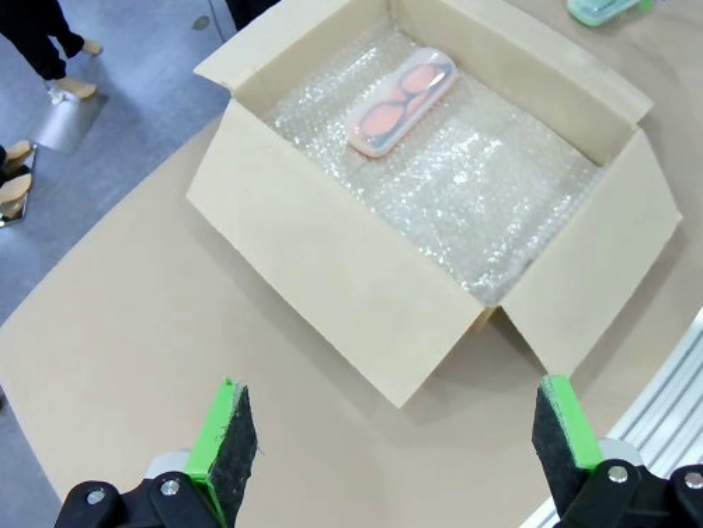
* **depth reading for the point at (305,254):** 49.4 cm
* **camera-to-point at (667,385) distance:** 59.0 cm
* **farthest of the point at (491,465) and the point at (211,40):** The point at (211,40)
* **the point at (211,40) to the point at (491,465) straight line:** 195.2 cm
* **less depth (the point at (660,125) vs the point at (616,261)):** The point at (616,261)
